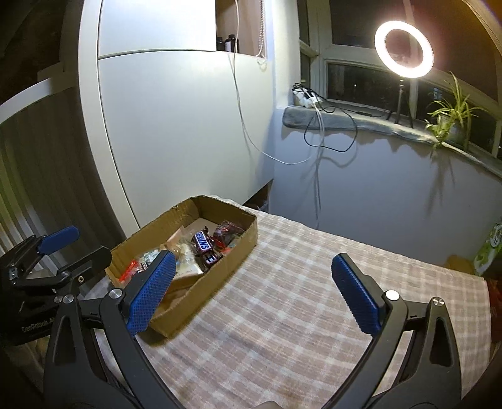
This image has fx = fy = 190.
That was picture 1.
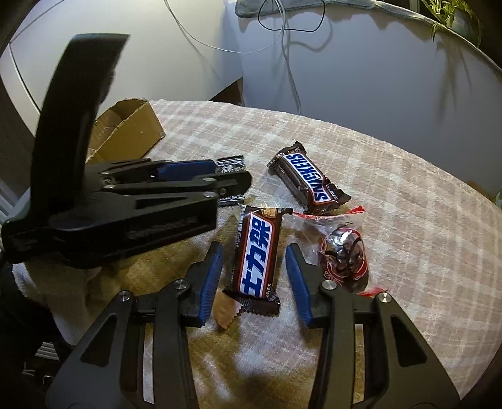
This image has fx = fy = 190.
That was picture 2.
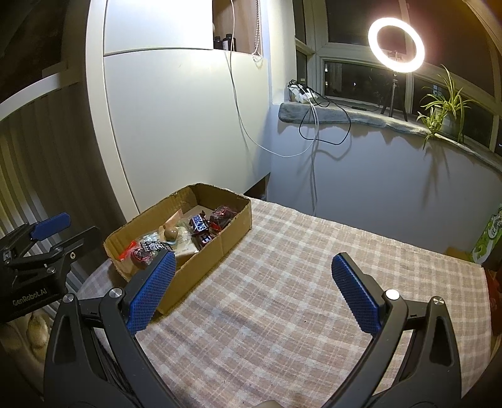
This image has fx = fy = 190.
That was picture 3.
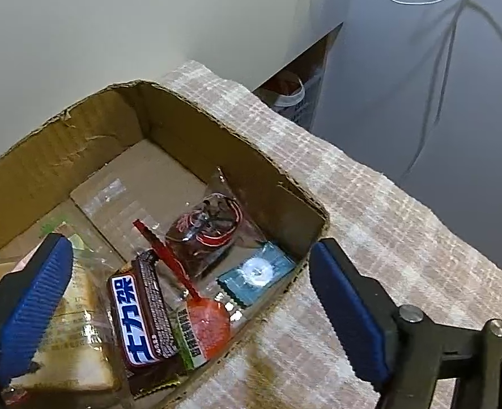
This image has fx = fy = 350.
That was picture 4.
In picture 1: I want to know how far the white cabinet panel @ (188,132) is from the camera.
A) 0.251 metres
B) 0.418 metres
B
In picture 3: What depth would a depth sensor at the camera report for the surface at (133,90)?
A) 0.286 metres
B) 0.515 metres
A
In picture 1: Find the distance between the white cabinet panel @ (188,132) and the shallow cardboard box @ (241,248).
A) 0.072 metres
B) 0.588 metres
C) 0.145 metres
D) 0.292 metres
D
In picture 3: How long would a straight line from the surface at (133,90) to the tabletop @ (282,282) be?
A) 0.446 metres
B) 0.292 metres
A
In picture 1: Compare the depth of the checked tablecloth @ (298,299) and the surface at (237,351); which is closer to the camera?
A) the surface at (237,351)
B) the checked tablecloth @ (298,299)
A
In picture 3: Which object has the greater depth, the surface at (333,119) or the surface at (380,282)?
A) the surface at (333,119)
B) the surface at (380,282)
A
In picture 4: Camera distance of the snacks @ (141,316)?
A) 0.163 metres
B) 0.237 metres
A
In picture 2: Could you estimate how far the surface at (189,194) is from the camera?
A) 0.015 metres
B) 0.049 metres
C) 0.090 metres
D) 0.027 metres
C
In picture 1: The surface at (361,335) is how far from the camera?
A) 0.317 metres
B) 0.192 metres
B
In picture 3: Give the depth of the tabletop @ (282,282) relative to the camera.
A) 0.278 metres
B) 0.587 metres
A
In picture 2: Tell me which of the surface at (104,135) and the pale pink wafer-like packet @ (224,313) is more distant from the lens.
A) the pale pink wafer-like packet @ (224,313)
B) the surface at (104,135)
B
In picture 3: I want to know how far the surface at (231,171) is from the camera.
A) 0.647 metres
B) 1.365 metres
A
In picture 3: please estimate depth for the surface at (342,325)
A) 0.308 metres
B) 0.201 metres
B
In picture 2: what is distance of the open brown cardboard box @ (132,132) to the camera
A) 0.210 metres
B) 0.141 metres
A
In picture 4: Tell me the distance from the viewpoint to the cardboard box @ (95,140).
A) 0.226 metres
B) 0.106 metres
A
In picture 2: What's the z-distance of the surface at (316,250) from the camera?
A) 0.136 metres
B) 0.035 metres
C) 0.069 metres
A
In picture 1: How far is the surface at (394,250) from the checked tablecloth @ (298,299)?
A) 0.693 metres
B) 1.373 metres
A
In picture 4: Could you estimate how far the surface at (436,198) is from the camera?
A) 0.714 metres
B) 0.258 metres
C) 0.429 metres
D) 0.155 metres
A
